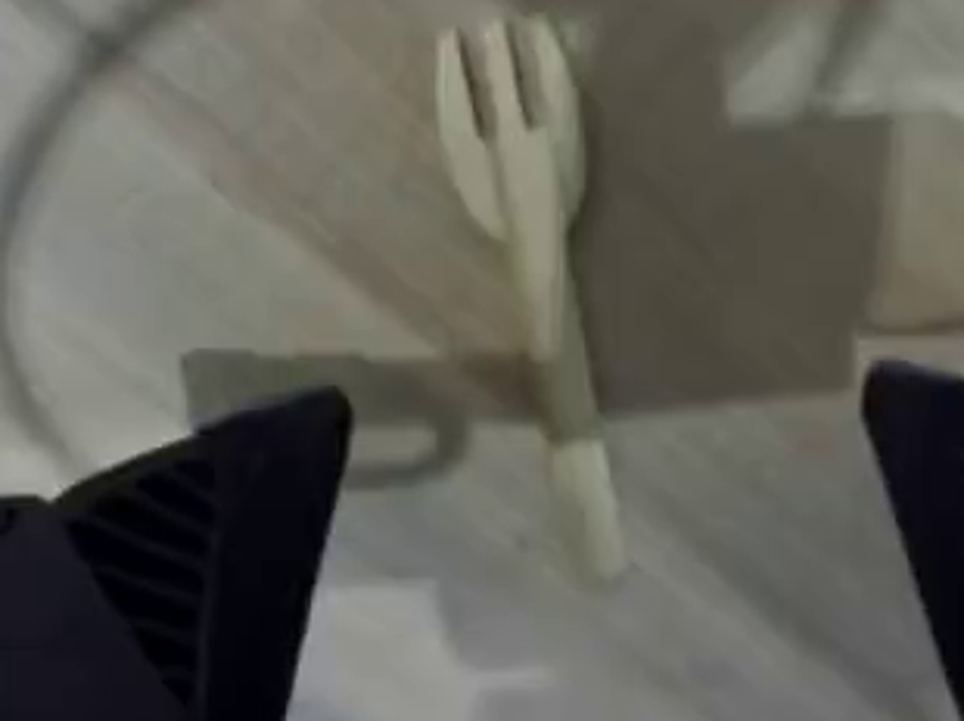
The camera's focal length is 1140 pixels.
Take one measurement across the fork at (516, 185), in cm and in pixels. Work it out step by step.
True span ≈ 9.0 cm
Opposite edges: (496, 23), (554, 485)
Apparent span = √((554 - 496)² + (485 - 23)²) = 466 px
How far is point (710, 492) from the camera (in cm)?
23.4
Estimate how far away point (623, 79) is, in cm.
20.2
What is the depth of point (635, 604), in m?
0.243
